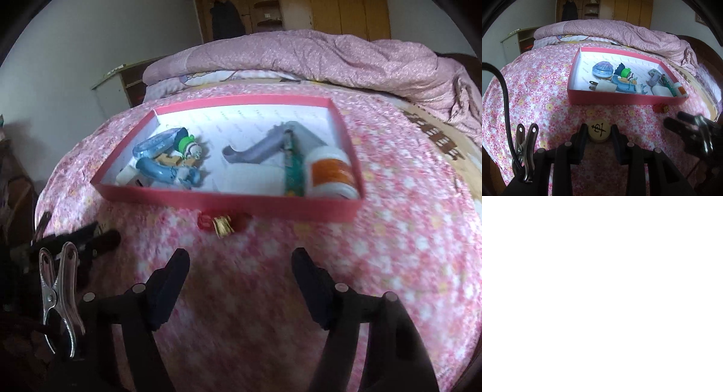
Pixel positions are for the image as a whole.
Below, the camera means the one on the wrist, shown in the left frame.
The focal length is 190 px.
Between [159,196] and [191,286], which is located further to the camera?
[159,196]

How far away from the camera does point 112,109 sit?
1.117 metres

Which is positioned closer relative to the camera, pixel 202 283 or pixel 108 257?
pixel 202 283

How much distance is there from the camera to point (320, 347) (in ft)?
0.275

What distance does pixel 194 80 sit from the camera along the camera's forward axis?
651mm

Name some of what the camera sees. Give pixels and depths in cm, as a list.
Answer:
- red-and-gold trinket (221,225): 13.4 cm

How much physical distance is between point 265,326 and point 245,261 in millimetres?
50

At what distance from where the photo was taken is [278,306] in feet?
0.352

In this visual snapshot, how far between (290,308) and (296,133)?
17.5 centimetres

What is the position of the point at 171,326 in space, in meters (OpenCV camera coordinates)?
(-0.050, 0.089, 0.105)

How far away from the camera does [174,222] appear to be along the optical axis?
0.158 metres

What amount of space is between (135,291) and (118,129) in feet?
1.518

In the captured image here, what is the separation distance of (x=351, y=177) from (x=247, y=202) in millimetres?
76

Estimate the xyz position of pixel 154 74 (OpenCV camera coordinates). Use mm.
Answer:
(-421, -615, 663)

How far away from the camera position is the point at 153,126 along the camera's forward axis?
27.1cm

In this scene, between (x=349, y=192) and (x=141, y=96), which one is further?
(x=141, y=96)

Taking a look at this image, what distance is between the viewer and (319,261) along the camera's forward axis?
119mm

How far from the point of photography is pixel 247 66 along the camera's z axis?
56.8 centimetres
